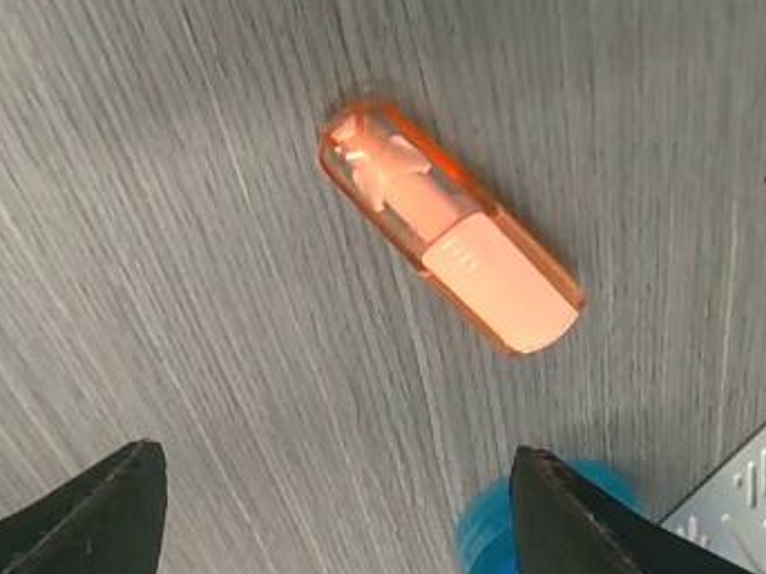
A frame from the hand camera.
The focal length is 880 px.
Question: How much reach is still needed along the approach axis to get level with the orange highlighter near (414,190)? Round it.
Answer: The orange highlighter near (414,190): 7 cm.

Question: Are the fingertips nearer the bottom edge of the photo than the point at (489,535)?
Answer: No.

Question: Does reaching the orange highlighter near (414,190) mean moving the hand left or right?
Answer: right

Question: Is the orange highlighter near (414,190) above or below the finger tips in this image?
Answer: In the image, the orange highlighter near (414,190) is above the finger tips.

